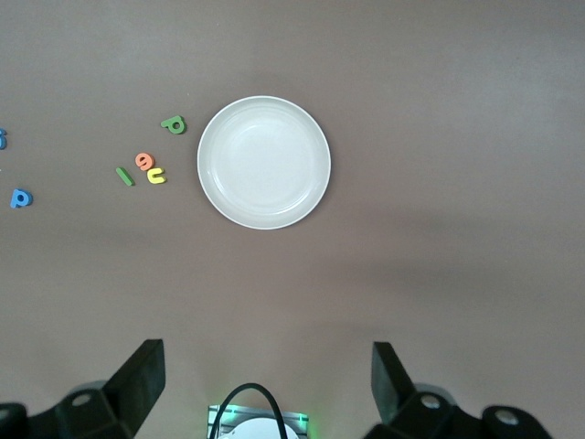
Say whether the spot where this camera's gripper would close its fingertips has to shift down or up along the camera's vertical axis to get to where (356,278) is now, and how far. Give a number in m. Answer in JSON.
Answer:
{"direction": "down", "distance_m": 0.038}

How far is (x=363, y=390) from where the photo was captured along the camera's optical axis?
666 mm

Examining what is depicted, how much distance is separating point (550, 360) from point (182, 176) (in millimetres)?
725

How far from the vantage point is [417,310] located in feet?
2.020

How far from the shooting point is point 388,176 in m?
0.552

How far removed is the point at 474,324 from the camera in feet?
2.037

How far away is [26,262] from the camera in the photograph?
604 mm

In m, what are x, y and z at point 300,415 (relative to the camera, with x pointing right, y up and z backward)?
(0.011, -0.379, -0.685)

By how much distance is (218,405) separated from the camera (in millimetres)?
681

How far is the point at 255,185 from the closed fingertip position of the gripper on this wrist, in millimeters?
412

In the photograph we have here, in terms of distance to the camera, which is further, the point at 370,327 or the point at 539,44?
the point at 370,327

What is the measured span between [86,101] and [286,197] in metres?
0.334

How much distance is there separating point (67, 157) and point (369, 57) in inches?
19.18

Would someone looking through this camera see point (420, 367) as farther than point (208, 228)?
Yes

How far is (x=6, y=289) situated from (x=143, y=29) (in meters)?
0.504

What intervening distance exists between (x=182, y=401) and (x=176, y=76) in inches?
23.05

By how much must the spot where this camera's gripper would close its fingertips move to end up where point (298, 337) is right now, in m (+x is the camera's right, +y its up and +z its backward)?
(0.017, -0.149, -0.471)

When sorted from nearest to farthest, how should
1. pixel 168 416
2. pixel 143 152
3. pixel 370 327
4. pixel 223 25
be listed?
pixel 223 25
pixel 143 152
pixel 370 327
pixel 168 416

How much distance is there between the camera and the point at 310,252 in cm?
58.9

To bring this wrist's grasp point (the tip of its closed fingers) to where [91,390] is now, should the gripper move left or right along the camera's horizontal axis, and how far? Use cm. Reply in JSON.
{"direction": "left", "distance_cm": 5.2}

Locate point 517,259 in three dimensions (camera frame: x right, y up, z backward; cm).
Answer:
(37.3, -6.4, -58.7)

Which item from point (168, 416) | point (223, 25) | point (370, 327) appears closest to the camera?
point (223, 25)

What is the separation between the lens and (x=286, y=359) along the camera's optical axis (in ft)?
2.128

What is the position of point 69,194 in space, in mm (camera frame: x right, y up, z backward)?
(-366, 43, -569)

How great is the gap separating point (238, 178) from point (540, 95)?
0.467m

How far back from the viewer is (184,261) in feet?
1.962

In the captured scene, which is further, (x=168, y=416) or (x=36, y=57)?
(x=168, y=416)
